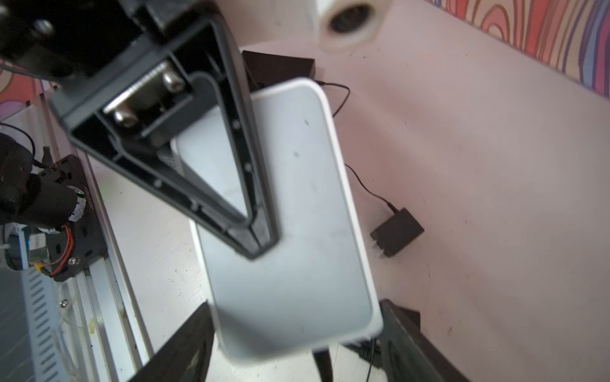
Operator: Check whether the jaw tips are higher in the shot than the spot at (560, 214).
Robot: no
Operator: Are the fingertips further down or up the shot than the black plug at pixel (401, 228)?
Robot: down
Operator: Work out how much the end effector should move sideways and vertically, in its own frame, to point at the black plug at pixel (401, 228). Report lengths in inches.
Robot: 5.2 inches right; 2.6 inches down
